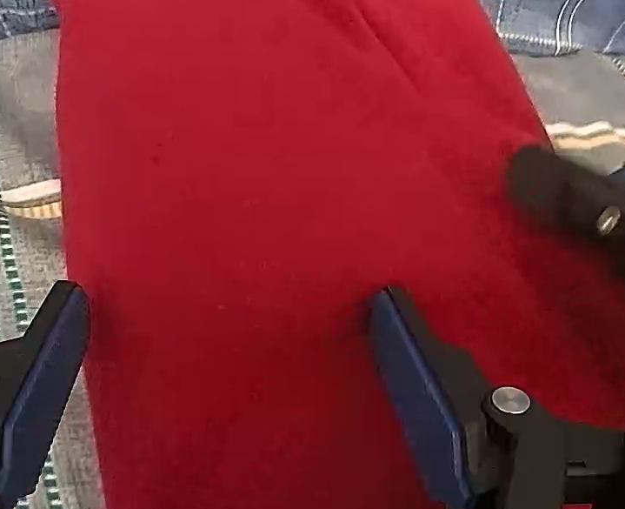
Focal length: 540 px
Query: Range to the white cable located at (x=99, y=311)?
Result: I can't find the white cable in this picture.
Query: depth of the surface at (x=574, y=226)
Result: The surface at (x=574, y=226) lies at roughly 14.2 centimetres from the camera.
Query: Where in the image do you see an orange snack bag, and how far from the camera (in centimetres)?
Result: I can't answer that: there isn't an orange snack bag in the photo.
Query: Need depth of the surface at (x=606, y=251) from the camera.
Result: The surface at (x=606, y=251) appears at a camera distance of 13.9 centimetres.
